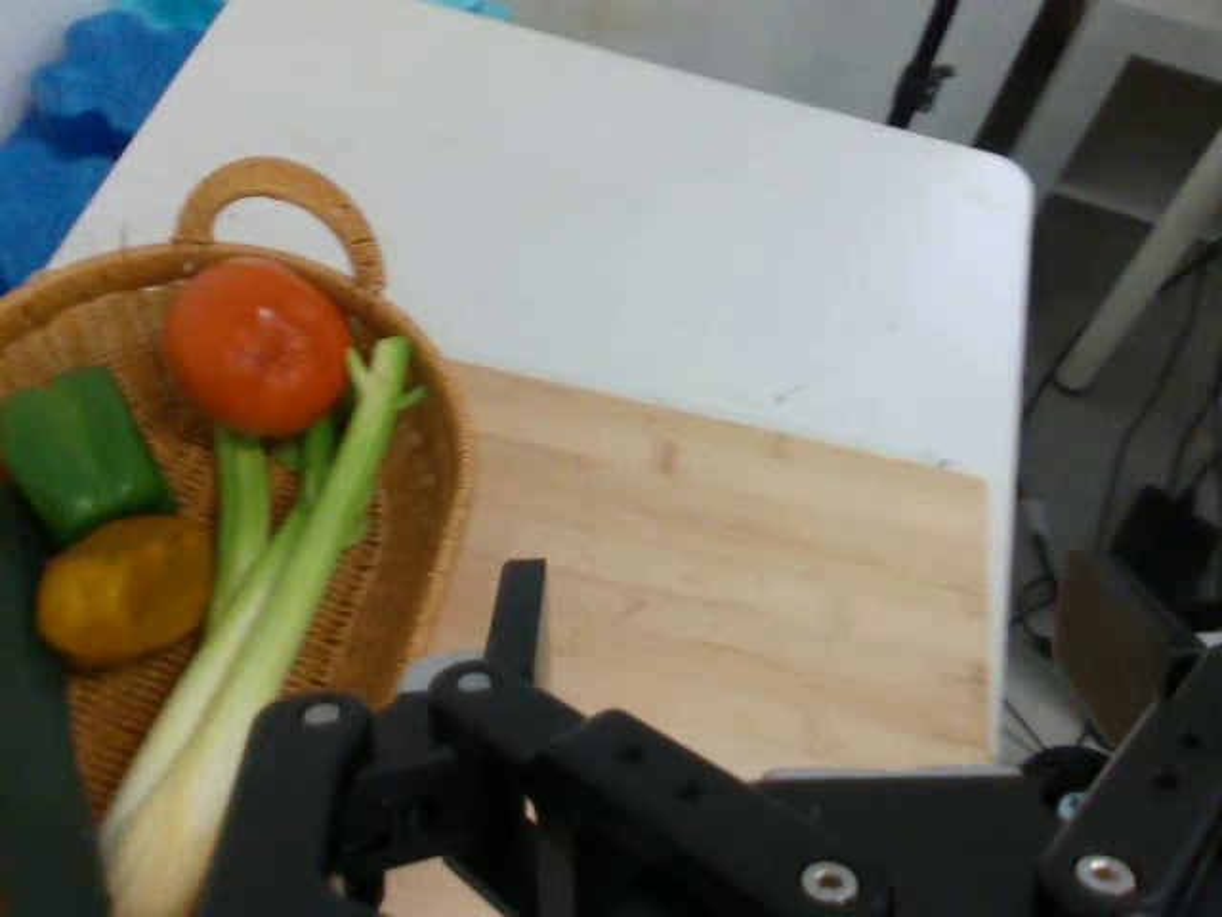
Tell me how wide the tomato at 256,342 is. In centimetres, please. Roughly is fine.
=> 9
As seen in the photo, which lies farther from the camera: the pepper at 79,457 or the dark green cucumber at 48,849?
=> pepper
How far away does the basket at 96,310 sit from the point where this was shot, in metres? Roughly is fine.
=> 0.61
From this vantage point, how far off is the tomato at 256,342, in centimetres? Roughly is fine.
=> 56
